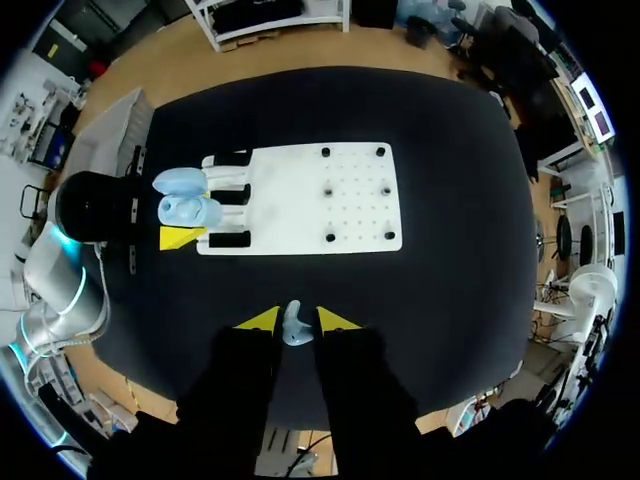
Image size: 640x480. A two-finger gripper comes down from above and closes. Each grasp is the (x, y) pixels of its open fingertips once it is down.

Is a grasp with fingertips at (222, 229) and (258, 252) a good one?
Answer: No

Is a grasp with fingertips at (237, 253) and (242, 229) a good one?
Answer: Yes

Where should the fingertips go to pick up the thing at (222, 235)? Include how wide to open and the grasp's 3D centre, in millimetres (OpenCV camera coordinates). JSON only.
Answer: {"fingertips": [[235, 226], [235, 255]], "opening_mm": 41, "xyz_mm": [-99, 10, 285]}

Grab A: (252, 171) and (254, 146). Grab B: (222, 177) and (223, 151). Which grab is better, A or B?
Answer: B

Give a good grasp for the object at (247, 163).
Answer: [[234, 174], [236, 149]]

